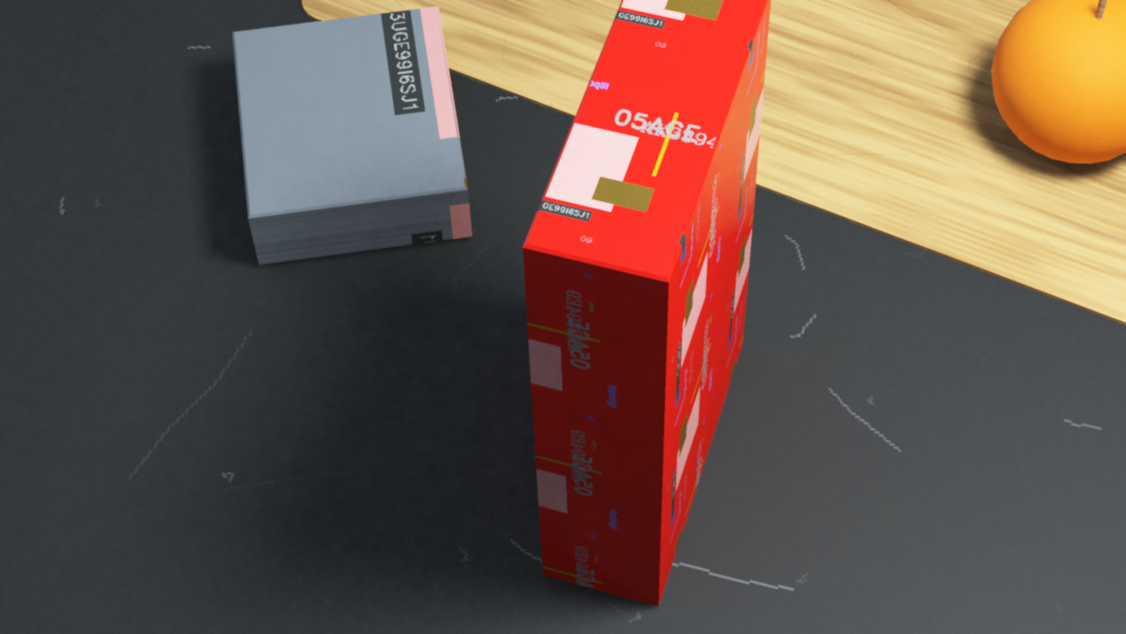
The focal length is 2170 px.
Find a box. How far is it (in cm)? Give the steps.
Position in the image: (349, 136)
Edges: (242, 148), (456, 120)
Size in the image = √((456 - 242)² + (148 - 120)²) = 216 px
Actual size ≈ 7.1 cm
Distance from the camera = focal length · actual size / size in the image = 2170 · 7.1 / 216 = 71.3 cm
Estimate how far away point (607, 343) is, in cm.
53.9
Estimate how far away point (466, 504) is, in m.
0.668
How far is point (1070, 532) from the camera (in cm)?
65.8
